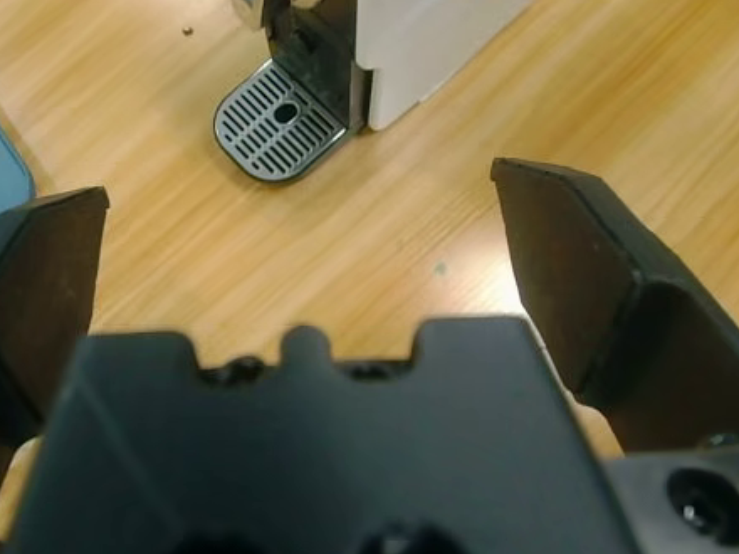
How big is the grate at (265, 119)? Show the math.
True size ≈ 8.4 cm
Edge pixels: (235, 88), (312, 166)
Size in pixels = √((312 - 235)² + (166 - 88)²) = 110 px
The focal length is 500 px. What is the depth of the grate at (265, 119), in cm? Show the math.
Depth = focal length × true size / size in pixels = 500 × 8.4 / 110 = 38.2 cm
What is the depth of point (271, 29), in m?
0.337
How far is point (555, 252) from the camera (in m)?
0.097
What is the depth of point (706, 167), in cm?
35.6
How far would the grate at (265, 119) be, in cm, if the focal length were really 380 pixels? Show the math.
Depth = focal length × true size / size in pixels = 380 × 8.4 / 110 = 29.0 cm
